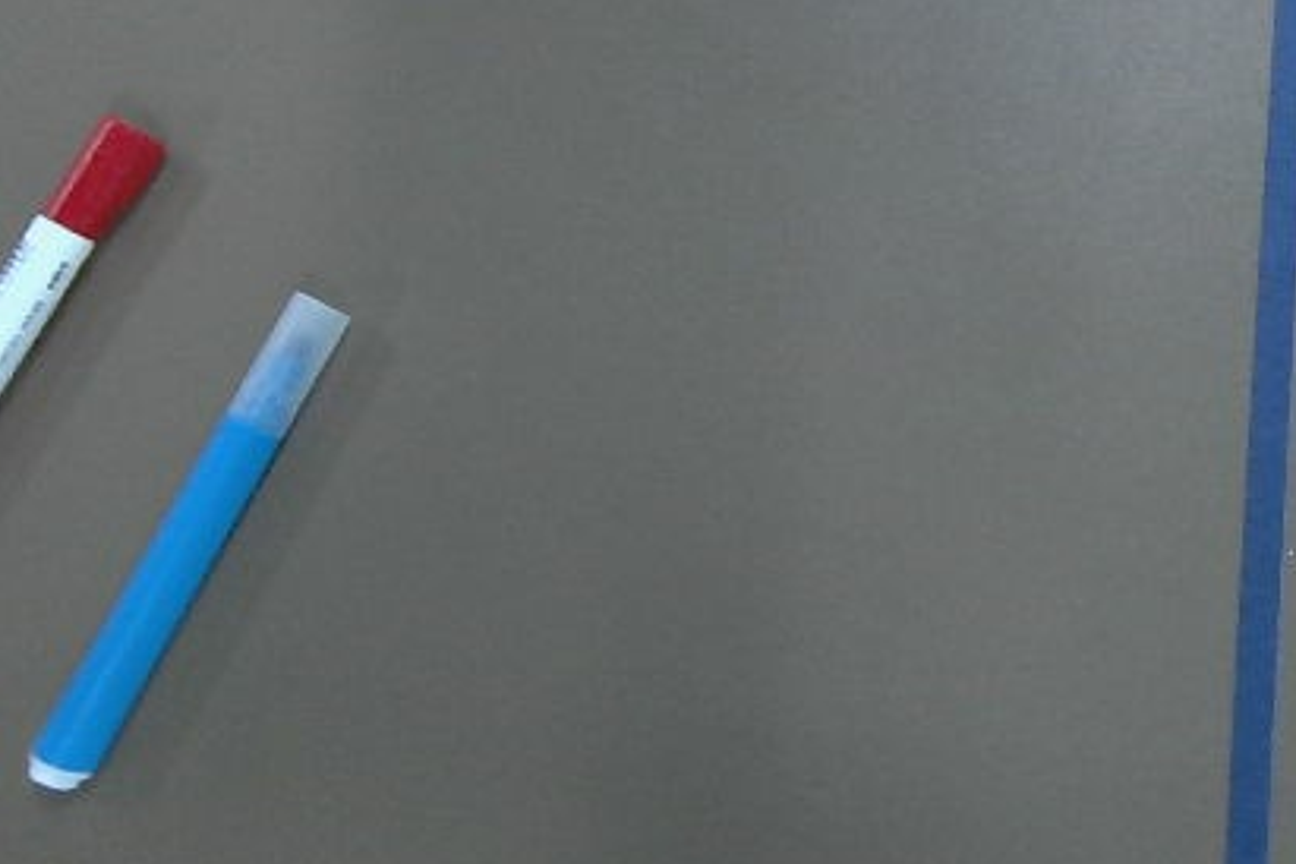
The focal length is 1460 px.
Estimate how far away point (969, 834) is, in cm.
35.4
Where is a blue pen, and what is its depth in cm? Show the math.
Location: (234, 461)
Opposite edges: (49, 787), (322, 304)
Span in the image = sqrt((322 - 49)^2 + (787 - 304)^2) = 555 px
Real span ≈ 13.2 cm
Distance = focal length * real span / span in the image = 1460 * 13.2 / 555 = 34.7 cm
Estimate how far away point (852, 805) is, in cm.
35.5
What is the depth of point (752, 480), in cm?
36.9
